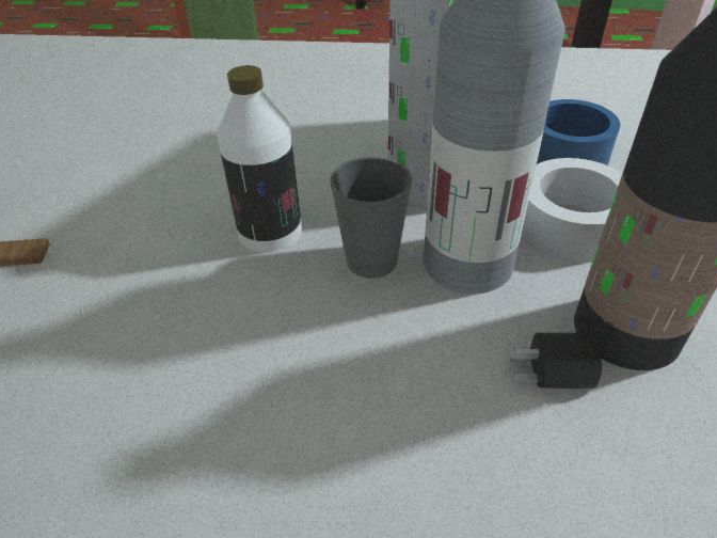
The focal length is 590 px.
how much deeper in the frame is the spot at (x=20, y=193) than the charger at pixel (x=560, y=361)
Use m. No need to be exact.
0.24 m
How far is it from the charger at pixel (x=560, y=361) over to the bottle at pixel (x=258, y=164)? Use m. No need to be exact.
0.31 m
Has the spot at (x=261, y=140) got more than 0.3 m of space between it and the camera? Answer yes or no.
Yes
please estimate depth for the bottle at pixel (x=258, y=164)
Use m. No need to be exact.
0.53 m
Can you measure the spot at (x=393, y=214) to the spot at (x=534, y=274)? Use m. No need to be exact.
0.16 m
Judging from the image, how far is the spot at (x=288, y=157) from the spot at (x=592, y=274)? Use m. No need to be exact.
0.29 m
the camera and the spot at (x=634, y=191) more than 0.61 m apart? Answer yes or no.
No
